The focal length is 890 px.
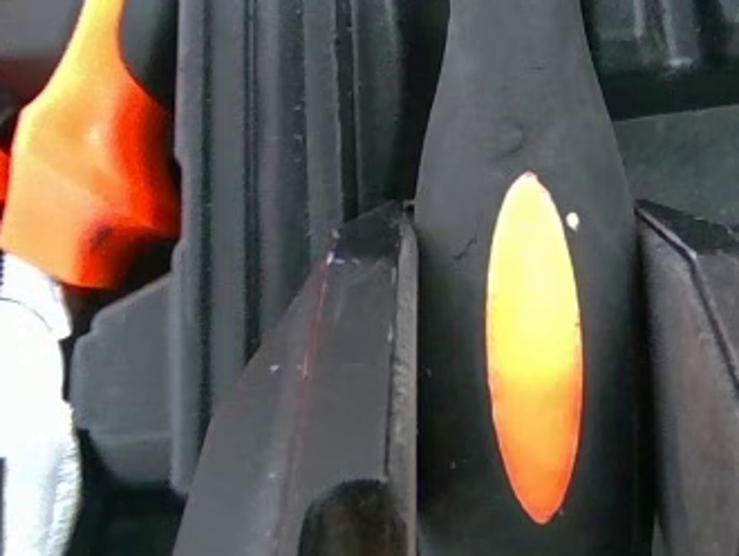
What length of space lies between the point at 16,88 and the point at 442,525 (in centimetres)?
8.6

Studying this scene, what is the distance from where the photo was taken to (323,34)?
10.4 centimetres

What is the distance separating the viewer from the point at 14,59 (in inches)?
4.94

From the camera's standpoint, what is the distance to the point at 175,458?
101mm

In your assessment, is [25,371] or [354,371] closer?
[354,371]

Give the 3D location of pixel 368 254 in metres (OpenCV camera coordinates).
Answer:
(0.000, -0.002, 0.078)

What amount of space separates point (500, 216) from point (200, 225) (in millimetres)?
39

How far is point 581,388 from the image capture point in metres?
0.077

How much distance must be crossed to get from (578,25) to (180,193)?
54 mm

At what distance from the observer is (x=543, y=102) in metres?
0.092

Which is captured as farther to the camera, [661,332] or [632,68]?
[632,68]

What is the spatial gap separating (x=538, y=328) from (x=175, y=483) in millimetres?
46

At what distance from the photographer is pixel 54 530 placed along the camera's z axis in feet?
0.357

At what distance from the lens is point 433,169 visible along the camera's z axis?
96mm

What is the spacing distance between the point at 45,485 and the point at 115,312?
2.1cm

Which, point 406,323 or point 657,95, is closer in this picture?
point 406,323

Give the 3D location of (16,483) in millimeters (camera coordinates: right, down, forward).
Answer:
(-41, 24, 110)

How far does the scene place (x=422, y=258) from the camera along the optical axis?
0.269ft

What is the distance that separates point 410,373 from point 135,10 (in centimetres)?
7.0

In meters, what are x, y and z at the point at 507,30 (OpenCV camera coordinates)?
(0.015, -0.027, 0.096)

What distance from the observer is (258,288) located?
10.2 cm
